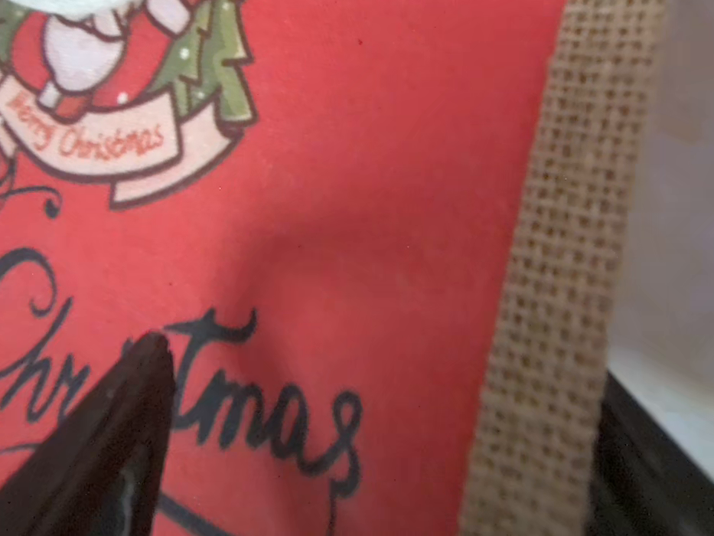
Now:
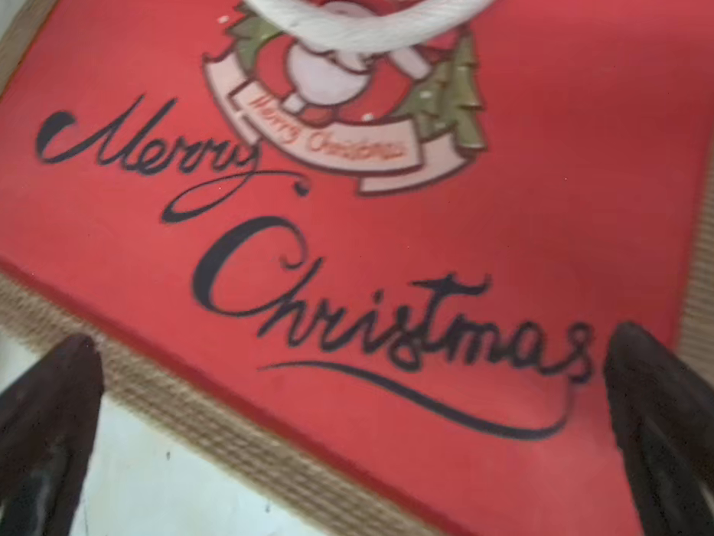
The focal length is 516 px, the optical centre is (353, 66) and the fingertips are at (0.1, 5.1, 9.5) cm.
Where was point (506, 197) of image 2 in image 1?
[276, 189]
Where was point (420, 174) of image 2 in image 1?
[178, 168]
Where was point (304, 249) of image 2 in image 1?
[54, 288]
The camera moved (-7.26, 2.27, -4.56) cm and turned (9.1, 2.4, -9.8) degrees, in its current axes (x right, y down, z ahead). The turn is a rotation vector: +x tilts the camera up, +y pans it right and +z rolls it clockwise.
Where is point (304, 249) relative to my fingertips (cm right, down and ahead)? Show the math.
Match in image 1: (54, 288)
Lens distortion: small
Without the rotation = (54, 288) rotated by (-9.1, -2.4, 9.8) degrees = (-46, 336)
Disparity in x = -46 − 304 = -350 px
Pixels from centre = -46 − 353 = -399 px
Depth = (focal length × move right − pixels from centre × move ahead) / disparity = (516 × (-7.26) − (-399) × (-4.56)) / (-350) = (-3746.16 − 1819.44) / (-350) = -5565.6 / (-350) = 15.9 cm
Right of the camera ≈ -1.5 cm
Down from the camera ≈ 5.3 cm
From the fingertips = (right, down, depth) − fingertips = (-1.5, 5.3, 15.9) − (0.1, 5.1, 9.5) = (-1.6, 0.2, 6.4) cm
Between the fingers? no
